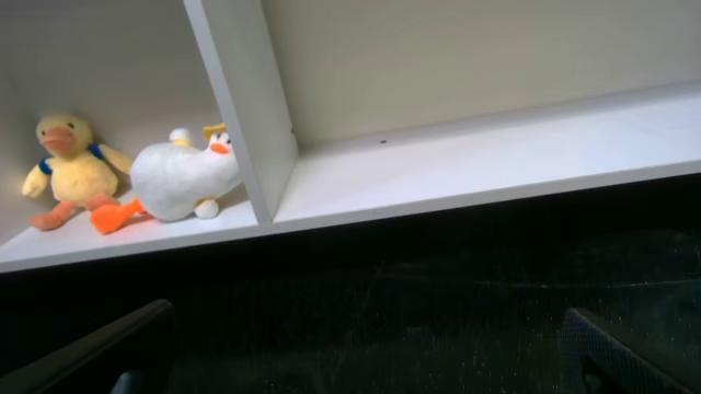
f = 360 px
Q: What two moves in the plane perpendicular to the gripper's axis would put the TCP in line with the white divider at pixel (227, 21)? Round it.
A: I'd say 4in left and 3in up.
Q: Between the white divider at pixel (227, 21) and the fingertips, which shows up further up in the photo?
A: In the photo, the white divider at pixel (227, 21) appears further up.
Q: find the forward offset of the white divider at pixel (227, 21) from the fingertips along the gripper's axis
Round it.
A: Approximately 10in.
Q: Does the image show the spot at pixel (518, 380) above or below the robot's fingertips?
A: In the image, the spot at pixel (518, 380) is below the robot's fingertips.
